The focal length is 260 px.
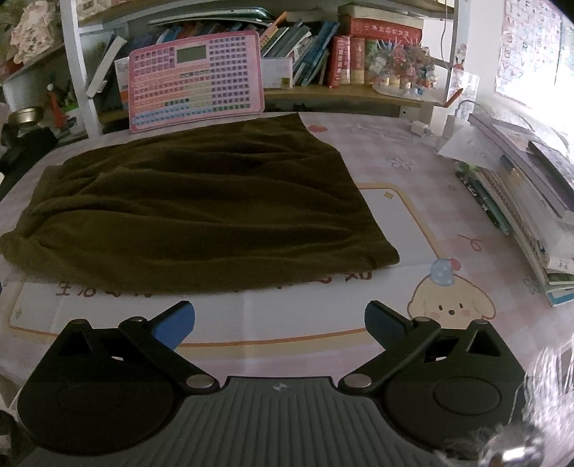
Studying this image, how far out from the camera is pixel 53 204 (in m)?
0.287

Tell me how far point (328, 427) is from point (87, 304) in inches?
10.28

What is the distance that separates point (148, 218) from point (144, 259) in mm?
45

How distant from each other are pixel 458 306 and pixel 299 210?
0.638 ft

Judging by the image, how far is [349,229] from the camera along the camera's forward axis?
0.271 metres

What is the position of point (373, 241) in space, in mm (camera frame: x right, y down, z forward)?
(92, 2, 246)

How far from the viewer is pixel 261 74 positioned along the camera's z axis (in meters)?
0.521

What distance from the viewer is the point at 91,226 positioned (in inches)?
10.08

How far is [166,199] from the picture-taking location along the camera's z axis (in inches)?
11.92

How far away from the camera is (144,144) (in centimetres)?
41.5

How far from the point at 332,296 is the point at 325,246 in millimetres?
52

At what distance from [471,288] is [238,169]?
309 mm

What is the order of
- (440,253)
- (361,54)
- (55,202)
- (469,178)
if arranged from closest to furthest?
(440,253)
(55,202)
(469,178)
(361,54)

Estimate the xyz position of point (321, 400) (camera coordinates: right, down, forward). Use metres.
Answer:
(0.009, 0.035, 0.050)

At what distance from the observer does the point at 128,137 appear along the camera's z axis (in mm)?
512

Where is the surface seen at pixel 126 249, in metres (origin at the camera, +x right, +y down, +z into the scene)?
(-0.156, 0.011, 0.244)

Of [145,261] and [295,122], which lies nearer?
[145,261]

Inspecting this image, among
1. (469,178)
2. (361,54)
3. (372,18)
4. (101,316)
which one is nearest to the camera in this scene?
(101,316)

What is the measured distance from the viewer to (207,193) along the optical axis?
0.303 m

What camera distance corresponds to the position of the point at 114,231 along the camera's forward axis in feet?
0.824

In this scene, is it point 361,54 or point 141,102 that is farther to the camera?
point 361,54

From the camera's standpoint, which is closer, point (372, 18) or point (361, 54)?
point (372, 18)

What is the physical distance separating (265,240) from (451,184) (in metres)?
0.315
